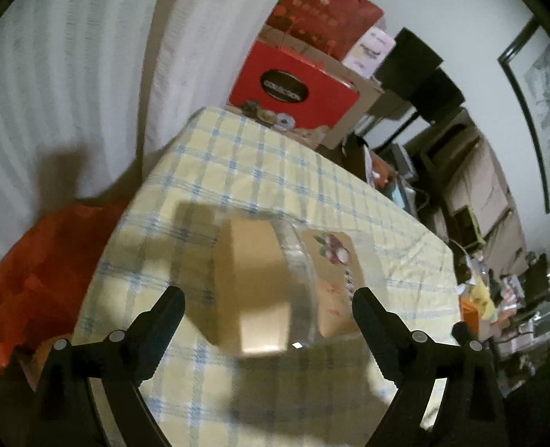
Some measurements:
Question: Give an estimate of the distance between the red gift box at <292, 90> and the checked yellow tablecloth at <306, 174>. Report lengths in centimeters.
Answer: 28.6

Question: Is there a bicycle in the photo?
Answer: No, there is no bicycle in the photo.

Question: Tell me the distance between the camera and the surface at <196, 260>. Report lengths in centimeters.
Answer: 17.1

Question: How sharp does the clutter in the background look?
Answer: Soft and slightly blurry

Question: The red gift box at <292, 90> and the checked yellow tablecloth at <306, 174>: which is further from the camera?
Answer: red gift box

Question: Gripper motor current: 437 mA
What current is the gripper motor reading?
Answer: The gripper motor current reads 437 mA.

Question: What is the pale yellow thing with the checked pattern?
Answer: It is a cloth covering the table.

